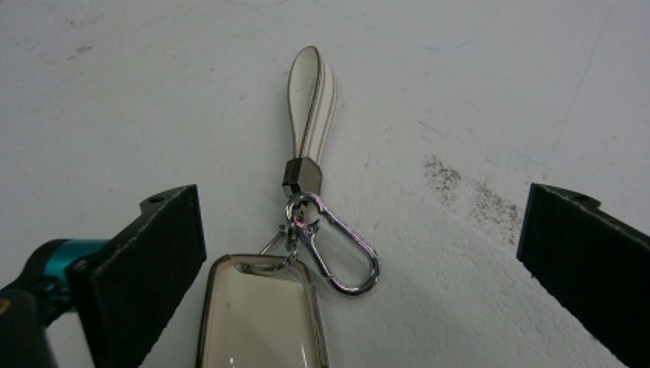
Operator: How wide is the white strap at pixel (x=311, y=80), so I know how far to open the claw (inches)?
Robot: 0.8
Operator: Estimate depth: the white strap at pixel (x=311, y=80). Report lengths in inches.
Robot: 6.7
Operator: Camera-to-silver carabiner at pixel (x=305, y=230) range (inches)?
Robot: 5.0
